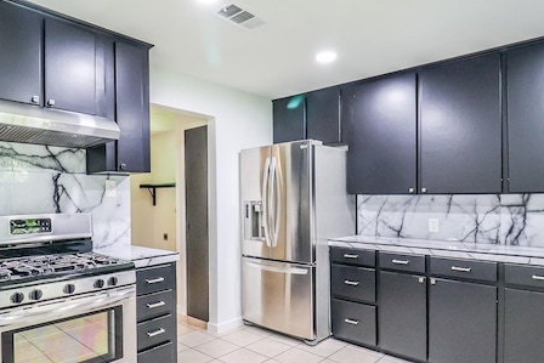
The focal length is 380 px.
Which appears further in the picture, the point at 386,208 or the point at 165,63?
the point at 386,208

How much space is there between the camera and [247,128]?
13.8 feet

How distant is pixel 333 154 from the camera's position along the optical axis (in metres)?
3.83

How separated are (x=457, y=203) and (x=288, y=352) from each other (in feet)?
6.58

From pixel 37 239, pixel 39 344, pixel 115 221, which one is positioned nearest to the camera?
pixel 39 344

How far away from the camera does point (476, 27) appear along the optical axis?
2.82m

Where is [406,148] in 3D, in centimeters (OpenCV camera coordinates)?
(119, -29, 364)

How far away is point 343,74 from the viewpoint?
3.77m

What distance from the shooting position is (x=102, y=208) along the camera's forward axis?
278 cm

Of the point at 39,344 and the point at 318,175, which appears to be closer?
the point at 39,344

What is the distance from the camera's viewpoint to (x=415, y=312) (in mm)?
3201

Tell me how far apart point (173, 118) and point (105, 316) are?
335cm

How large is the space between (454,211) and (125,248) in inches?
113

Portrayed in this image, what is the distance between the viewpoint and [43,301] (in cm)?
179

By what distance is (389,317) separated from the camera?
333 cm

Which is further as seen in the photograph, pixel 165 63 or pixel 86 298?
pixel 165 63

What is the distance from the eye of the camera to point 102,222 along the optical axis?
9.08ft

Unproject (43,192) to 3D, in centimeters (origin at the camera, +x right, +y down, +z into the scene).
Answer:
(-156, 7, 245)

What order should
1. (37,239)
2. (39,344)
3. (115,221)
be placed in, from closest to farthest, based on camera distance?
(39,344) → (37,239) → (115,221)

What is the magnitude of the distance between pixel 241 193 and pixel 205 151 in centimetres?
57

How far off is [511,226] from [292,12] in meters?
2.49

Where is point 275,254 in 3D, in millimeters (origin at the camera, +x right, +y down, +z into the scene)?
(21, 713, 3708)

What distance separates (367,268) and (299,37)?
202 cm
